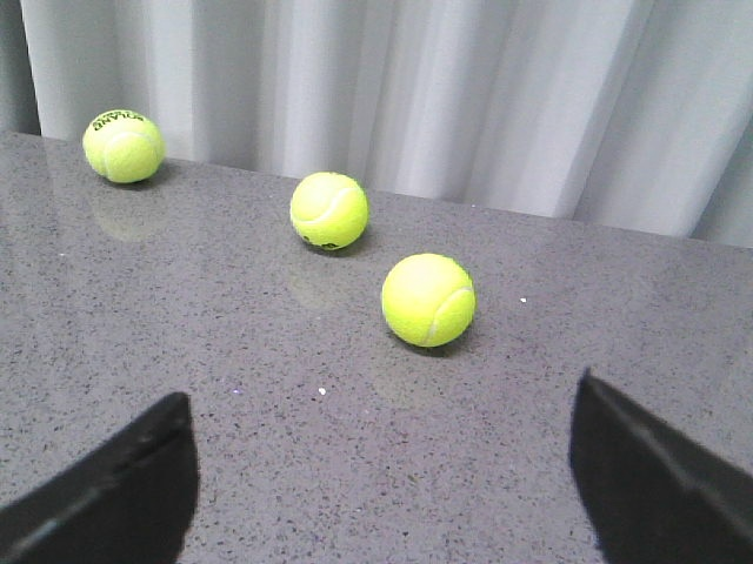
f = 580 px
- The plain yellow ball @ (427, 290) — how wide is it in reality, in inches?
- I'd put it at 2.6in.
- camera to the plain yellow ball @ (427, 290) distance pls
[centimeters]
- It's roughly 39.0cm from the lens.
